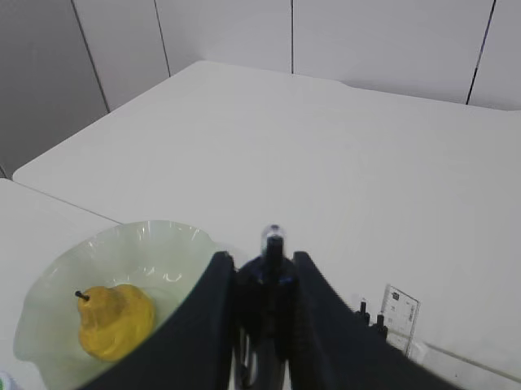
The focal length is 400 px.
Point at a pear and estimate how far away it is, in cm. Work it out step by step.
Pixel: (118, 314)
Edge pixels: (81, 325), (154, 319)
Size in pixels = sqrt((154 - 81)**2 + (325 - 319)**2) = 73 px
True size ~ 7.0 cm
Distance = focal length * true size / size in pixels = 400 * 7.0 / 73 = 38.4 cm
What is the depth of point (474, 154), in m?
0.686
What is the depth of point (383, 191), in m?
0.621
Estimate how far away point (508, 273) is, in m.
0.481
